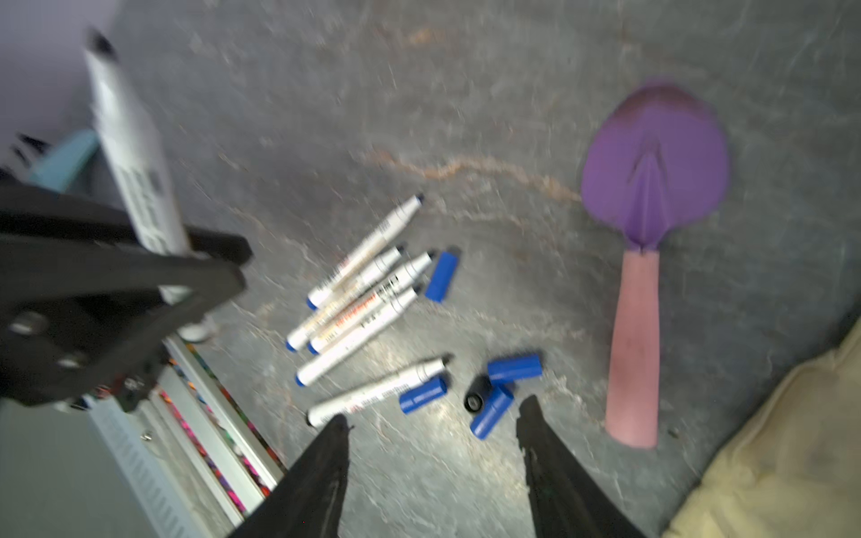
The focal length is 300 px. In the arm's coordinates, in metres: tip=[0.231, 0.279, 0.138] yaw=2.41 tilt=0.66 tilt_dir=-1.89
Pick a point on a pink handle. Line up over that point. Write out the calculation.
Pink handle: pixel (635, 350)
Going straight down, the gripper lands at: (485, 357)
Offset right in the image ≈ 0.085 m
Offset up in the image ≈ 0.012 m
Image right, in the arm's axes = (cos(yaw), sin(yaw)) = (cos(2.41), sin(2.41)) = (-0.744, 0.668)
Image up, in the arm's axes = (-sin(yaw), cos(yaw)) = (-0.668, -0.744)
Move = offset right * image right + offset up * image up = 0.085 * (-0.744, 0.668) + 0.012 * (-0.668, -0.744) = (-0.071, 0.048) m
New position = tip + move = (0.231, 0.279) + (-0.071, 0.048) = (0.160, 0.327) m
Distance to move = sqrt((-0.071)^2 + 0.048^2) = 0.086 m
Lined up before the move (within 0.02 m)? 0.086 >= 0.02, so no
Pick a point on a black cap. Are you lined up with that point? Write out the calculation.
Black cap: pixel (476, 398)
Going straight down, the gripper lands at: (485, 357)
Offset right in the image ≈ -0.005 m
Offset up in the image ≈ -0.022 m
Image right, in the arm's axes = (cos(yaw), sin(yaw)) = (cos(2.41), sin(2.41)) = (-0.744, 0.668)
Image up, in the arm's axes = (-sin(yaw), cos(yaw)) = (-0.668, -0.744)
Move = offset right * image right + offset up * image up = -0.005 * (-0.744, 0.668) + (-0.022) * (-0.668, -0.744) = (0.018, 0.013) m
New position = tip + move = (0.231, 0.279) + (0.018, 0.013) = (0.249, 0.292) m
Distance to move = sqrt(0.018^2 + 0.013^2) = 0.022 m
Lined up (within 0.02 m)? 0.022 >= 0.02, so no
